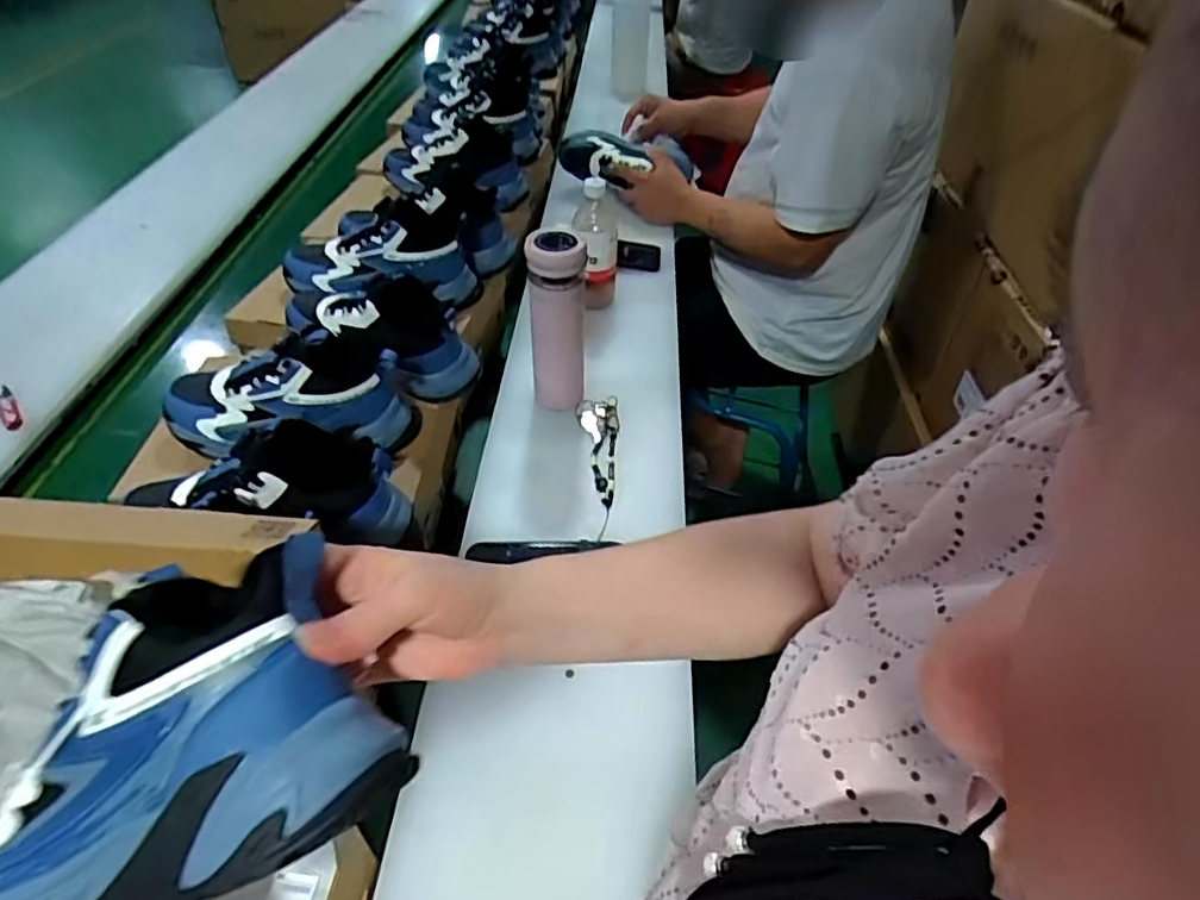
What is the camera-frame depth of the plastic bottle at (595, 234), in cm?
106.3
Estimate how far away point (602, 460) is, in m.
0.841
